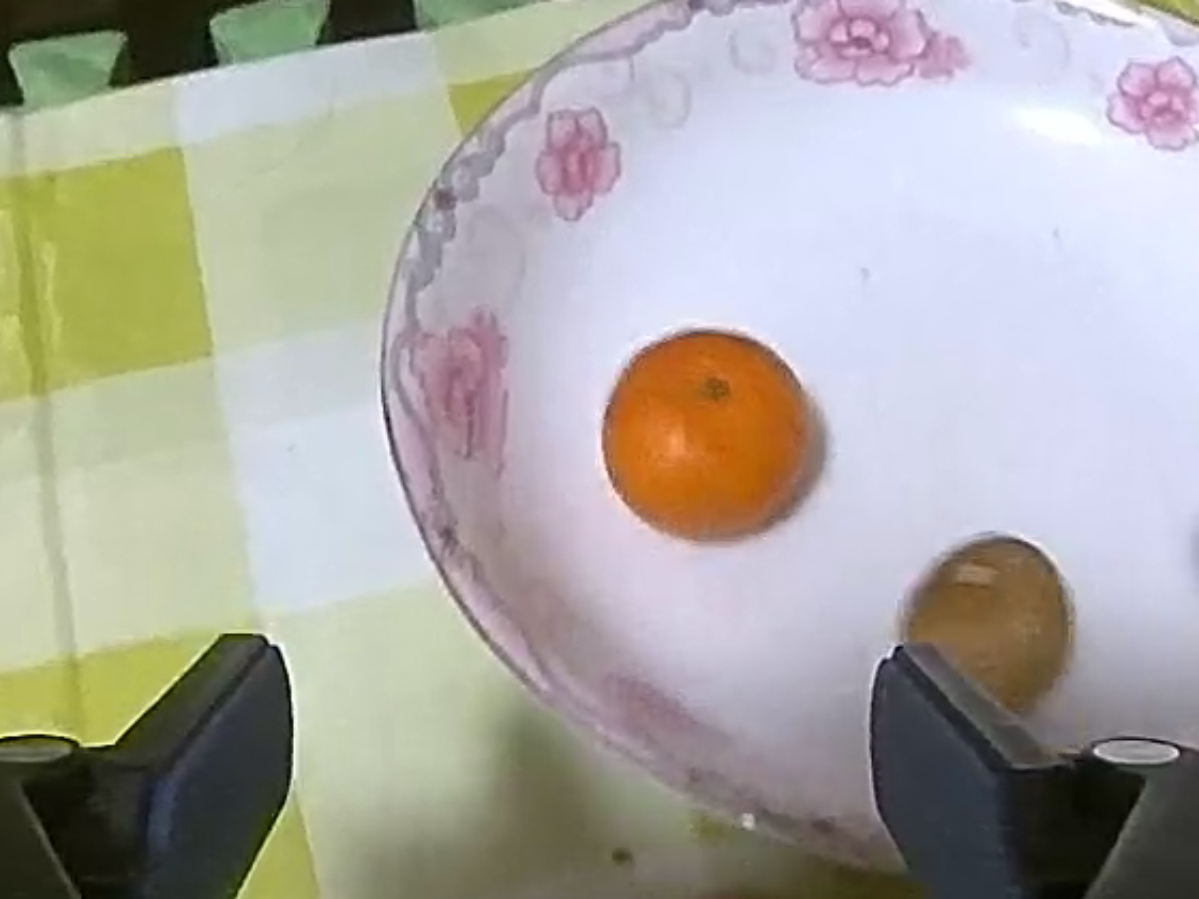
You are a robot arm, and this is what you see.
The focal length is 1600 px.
1. The small round orange mandarin at pixel (707,420) width?
3.3 centimetres
